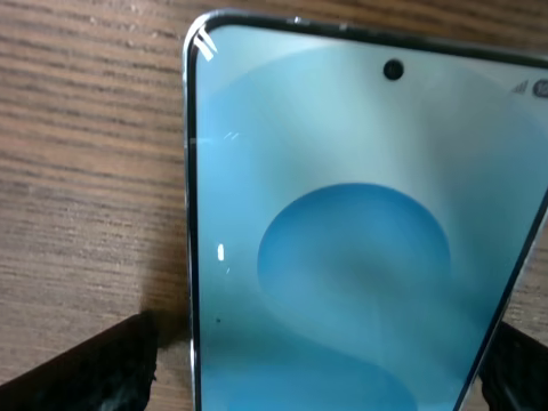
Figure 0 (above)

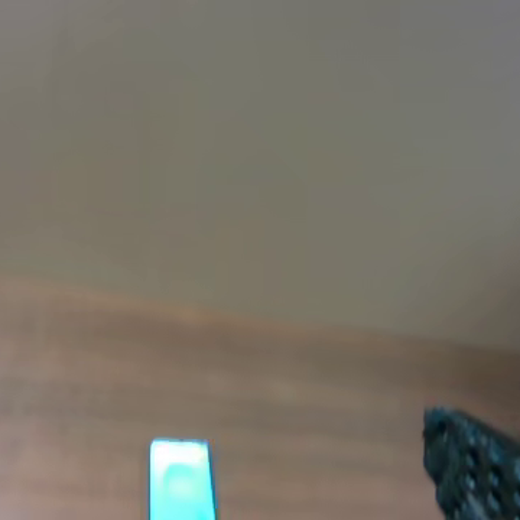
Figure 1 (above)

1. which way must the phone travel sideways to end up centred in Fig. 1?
Right
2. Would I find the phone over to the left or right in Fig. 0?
Right
